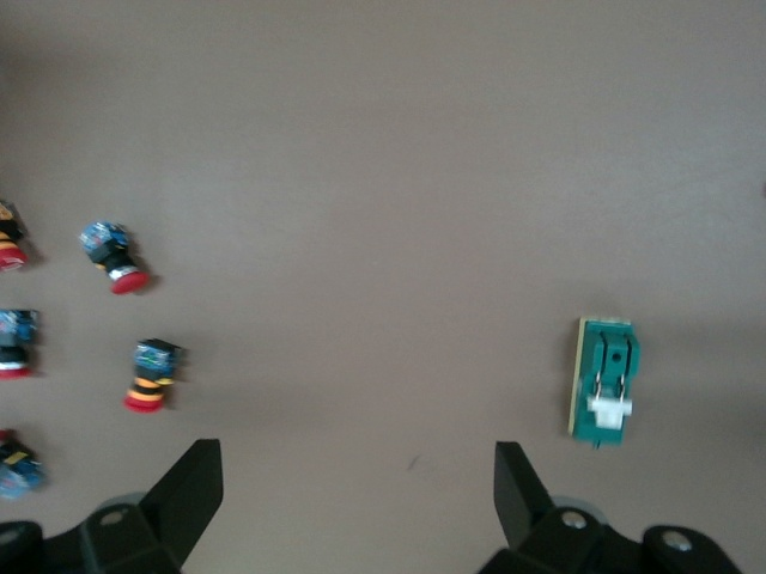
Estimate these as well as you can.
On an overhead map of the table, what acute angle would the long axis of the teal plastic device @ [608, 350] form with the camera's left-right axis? about 86°
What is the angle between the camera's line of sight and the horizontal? about 83°
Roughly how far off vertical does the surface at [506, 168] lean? about 90°
